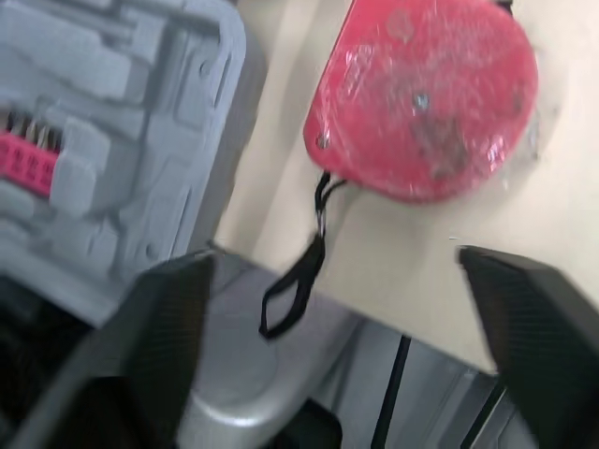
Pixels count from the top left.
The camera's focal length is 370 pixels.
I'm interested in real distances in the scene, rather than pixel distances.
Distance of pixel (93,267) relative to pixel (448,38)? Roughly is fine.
0.15 m

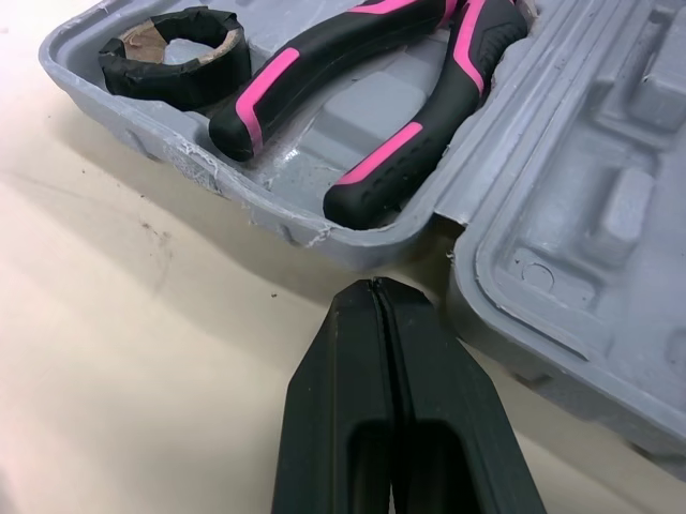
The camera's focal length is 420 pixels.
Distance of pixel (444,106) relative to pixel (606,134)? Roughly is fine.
0.05 m

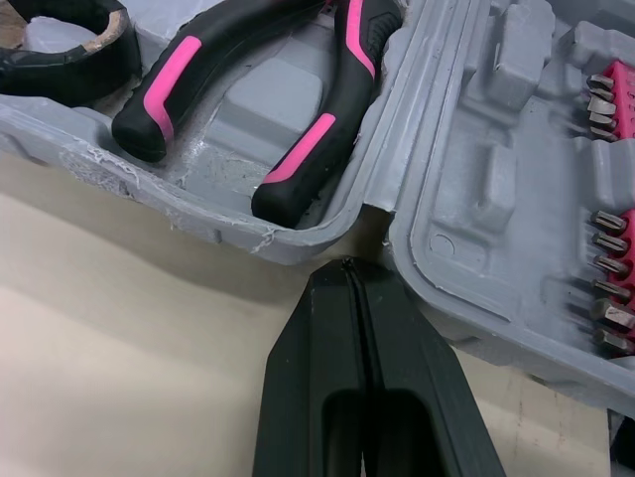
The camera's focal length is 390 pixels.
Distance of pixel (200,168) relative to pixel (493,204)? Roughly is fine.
0.08 m

